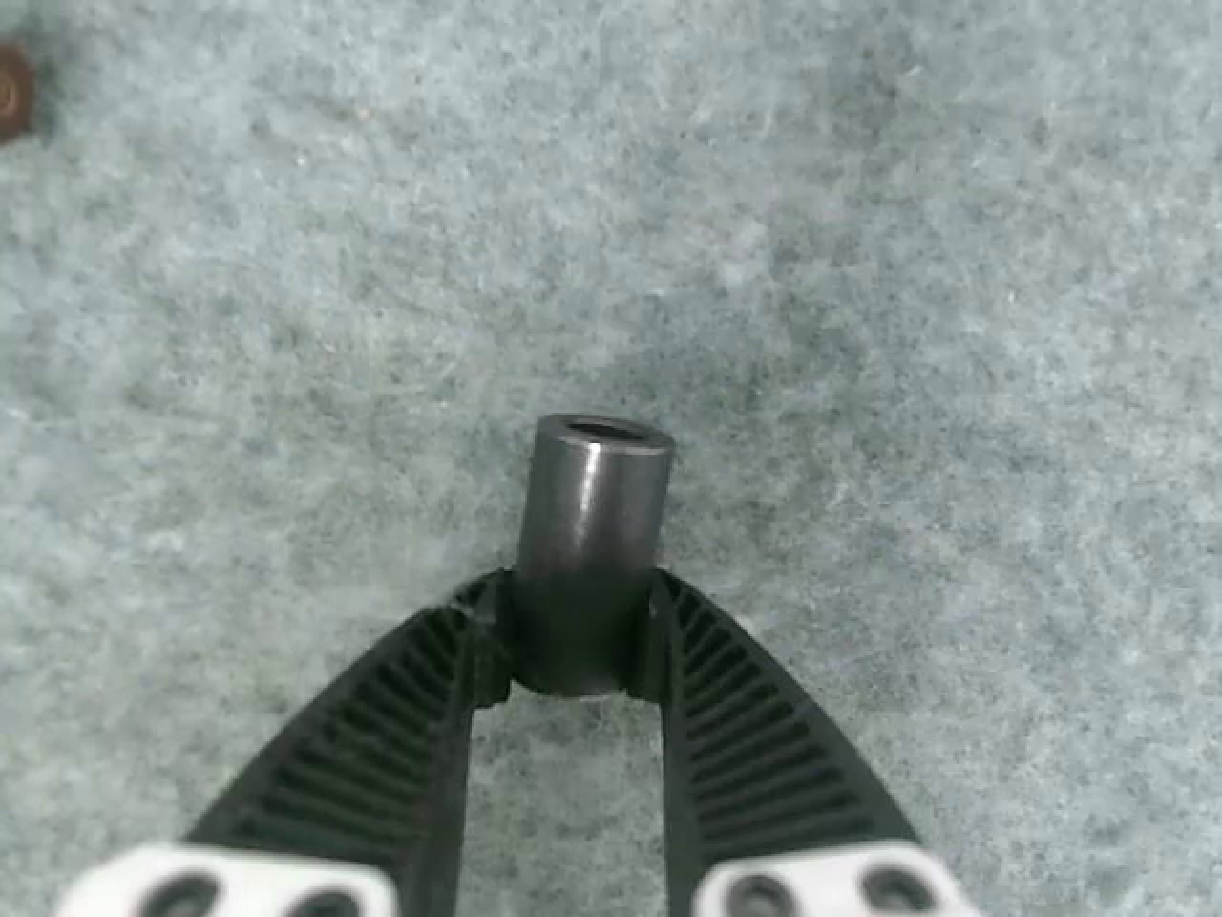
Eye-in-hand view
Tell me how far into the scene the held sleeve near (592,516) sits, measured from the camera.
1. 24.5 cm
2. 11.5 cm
2
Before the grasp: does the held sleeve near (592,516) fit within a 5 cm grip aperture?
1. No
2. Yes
2
